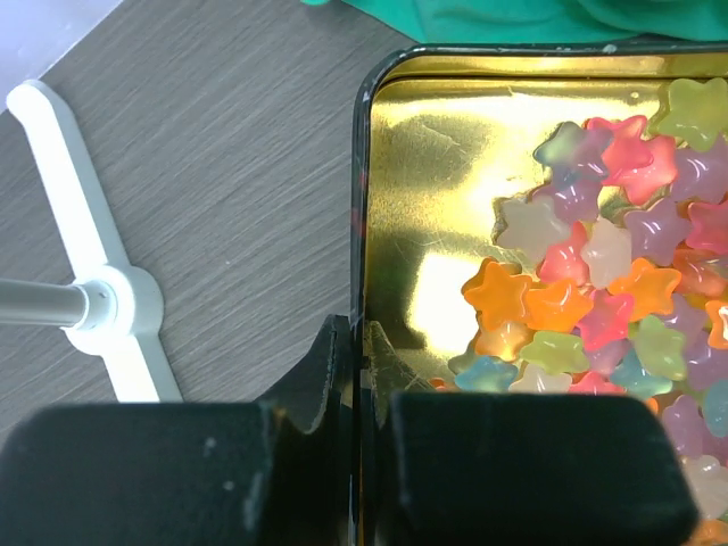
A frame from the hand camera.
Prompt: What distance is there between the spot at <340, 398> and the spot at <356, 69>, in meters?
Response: 0.223m

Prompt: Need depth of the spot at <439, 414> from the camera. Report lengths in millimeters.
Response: 34mm

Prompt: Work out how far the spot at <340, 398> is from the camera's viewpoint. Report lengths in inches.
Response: 3.4in

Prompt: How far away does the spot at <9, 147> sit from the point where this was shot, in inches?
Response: 14.0in

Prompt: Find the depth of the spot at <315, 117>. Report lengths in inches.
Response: 10.4in

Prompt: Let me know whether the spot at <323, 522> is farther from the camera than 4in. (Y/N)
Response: N

